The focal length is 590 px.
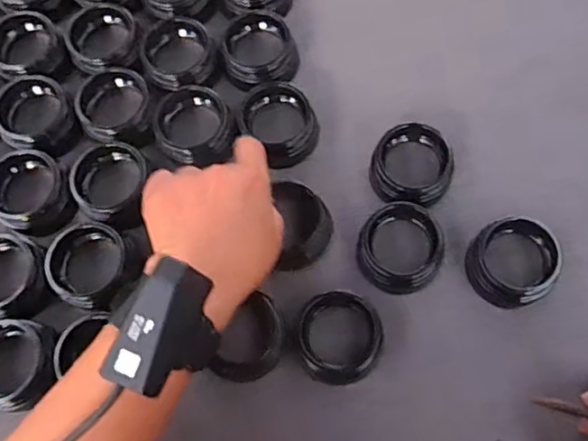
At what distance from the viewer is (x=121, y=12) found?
53.2cm

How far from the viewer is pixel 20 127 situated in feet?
1.747

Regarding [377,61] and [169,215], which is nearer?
[169,215]

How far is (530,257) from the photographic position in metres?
0.444

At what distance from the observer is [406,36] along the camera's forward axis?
829mm

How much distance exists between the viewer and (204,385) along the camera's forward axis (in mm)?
459

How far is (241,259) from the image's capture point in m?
0.388

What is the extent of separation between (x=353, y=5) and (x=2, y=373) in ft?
2.144

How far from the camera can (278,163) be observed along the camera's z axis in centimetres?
50.6

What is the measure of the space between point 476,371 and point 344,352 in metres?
0.101

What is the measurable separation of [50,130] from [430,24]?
0.526m

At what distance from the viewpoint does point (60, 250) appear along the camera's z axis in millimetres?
453

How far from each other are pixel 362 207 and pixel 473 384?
0.165 metres

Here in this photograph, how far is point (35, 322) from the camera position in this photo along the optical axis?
45.1cm

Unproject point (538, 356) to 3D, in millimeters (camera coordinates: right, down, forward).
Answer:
(186, 103, 429)

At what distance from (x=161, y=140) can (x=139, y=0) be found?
155 mm

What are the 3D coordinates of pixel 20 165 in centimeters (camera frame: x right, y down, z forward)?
(-21.7, -4.4, 48.8)

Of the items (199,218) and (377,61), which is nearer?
(199,218)

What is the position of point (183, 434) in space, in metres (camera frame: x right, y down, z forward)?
(-0.082, 0.163, 0.452)

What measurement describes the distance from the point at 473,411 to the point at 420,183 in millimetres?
184
